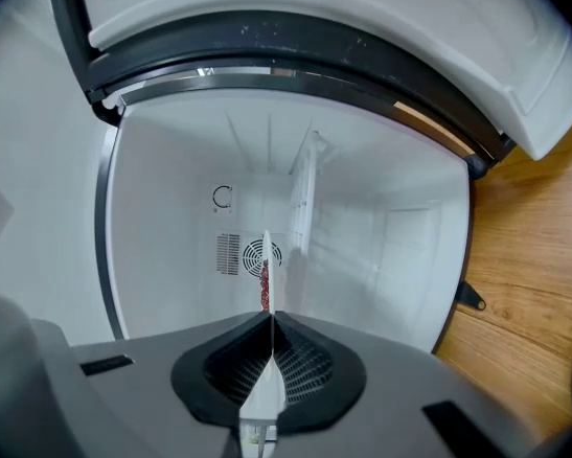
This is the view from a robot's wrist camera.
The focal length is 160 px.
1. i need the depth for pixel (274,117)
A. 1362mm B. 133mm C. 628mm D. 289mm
B
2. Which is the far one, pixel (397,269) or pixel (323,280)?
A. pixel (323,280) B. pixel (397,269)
A
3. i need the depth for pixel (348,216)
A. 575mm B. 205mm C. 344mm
C
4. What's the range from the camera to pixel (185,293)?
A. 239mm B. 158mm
A
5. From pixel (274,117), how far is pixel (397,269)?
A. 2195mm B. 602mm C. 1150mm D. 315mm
D
